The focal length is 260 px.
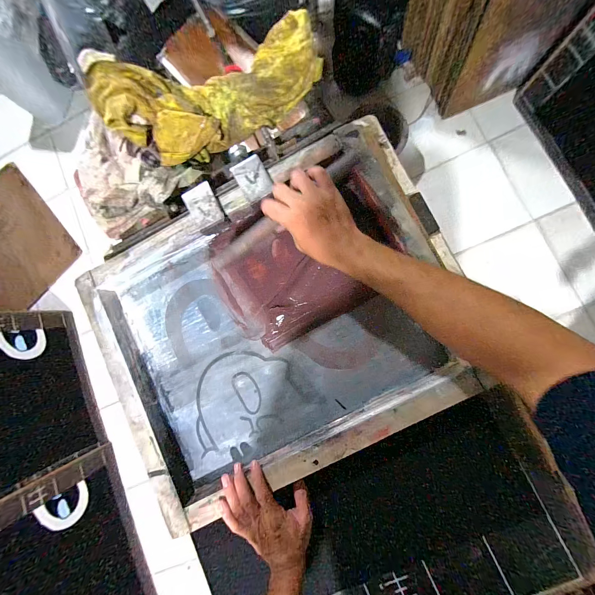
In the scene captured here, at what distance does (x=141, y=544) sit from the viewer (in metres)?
1.21

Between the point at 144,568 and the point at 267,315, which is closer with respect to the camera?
the point at 267,315

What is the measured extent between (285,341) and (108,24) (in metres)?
0.97

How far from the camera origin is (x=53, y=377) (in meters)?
1.21

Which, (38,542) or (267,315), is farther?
(38,542)

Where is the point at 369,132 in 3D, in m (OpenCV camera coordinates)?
(0.132, -0.303, 0.479)

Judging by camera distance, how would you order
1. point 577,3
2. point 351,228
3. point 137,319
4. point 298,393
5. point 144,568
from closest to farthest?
point 351,228, point 298,393, point 137,319, point 577,3, point 144,568

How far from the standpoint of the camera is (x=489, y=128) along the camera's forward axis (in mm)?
1116

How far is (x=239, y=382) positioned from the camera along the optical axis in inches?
18.41

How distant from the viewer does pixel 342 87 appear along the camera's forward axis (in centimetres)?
110.7

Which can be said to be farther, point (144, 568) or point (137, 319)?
point (144, 568)

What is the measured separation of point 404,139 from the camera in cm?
105.4

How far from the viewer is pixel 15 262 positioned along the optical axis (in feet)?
4.41

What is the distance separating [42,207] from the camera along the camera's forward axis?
1.42 meters

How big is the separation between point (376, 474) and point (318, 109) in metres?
1.38

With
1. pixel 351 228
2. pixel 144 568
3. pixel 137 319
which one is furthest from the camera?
pixel 144 568

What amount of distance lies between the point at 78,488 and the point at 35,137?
1.75m

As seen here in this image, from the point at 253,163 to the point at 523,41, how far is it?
3.895ft

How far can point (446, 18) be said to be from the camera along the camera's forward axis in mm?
920

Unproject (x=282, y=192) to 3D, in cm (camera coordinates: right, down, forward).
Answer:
(-2.0, -13.9, 34.5)

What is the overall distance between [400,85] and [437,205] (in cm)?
60.9

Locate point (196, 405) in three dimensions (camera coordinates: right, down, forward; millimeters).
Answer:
(-185, 198, 476)

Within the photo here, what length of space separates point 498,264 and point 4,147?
2616 millimetres
